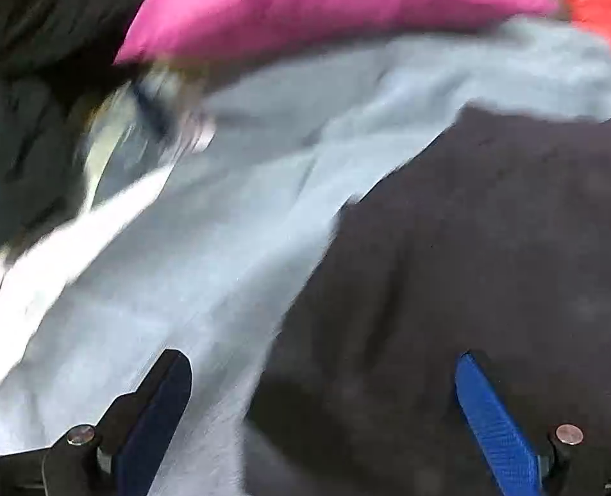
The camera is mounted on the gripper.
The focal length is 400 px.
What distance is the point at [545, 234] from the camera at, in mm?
157 mm

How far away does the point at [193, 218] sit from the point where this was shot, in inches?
12.5 in

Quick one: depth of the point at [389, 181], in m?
0.218 m

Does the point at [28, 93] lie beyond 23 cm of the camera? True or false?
True

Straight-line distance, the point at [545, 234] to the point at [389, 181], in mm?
93 mm

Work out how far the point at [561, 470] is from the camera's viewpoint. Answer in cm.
5.6 cm

